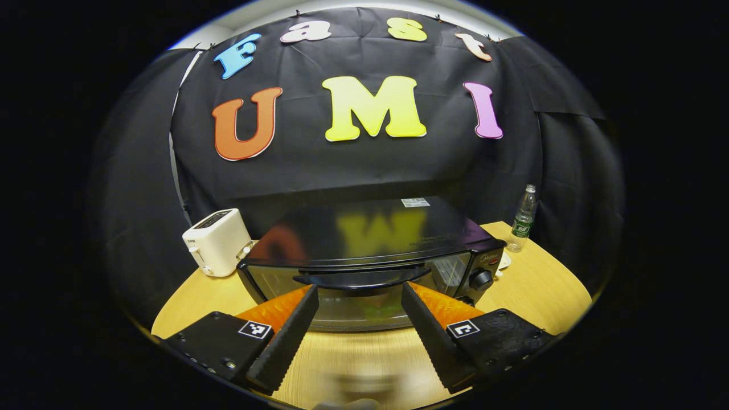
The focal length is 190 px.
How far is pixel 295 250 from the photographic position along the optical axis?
187 mm

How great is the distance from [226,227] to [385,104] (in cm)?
59.0

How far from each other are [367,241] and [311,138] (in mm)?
415

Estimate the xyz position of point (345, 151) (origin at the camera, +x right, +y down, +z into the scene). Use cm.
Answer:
(-4.7, -18.8, 49.0)

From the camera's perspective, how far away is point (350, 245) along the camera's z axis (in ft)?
0.634

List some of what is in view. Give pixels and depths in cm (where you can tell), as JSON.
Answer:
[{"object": "white toaster", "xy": [216, 241], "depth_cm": 31.4}, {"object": "wooden table", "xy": [535, 285]}, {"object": "black electric oven", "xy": [370, 234], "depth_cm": 21.4}, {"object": "curved door handle", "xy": [361, 278], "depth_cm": 15.0}, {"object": "water bottle", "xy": [523, 218]}, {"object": "food", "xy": [380, 311]}]

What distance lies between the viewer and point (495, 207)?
59.3 centimetres

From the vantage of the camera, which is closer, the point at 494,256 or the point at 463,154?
the point at 494,256

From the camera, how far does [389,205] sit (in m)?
0.301

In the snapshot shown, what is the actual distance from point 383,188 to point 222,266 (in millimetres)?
502

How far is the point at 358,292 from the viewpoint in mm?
142

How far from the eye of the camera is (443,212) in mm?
250

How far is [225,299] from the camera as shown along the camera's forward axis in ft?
0.885

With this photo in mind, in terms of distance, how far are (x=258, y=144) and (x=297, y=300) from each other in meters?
0.536

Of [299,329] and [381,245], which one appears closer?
[299,329]

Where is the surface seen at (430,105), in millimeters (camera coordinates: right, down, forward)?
(221, -382, 468)

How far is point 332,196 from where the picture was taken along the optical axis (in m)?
0.520

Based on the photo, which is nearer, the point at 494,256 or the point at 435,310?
the point at 435,310
